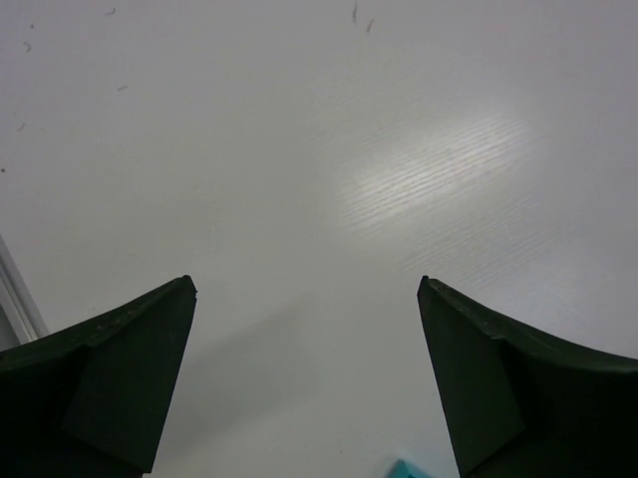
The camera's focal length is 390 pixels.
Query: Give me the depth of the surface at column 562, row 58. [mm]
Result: 351mm.
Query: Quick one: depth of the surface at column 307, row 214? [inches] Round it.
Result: 13in.
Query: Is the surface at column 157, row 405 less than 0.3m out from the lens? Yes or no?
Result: Yes.
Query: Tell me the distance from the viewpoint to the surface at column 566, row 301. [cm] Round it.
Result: 35cm.
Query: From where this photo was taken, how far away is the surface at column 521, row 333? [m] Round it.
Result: 0.09m.
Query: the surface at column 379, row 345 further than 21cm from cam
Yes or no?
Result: Yes.
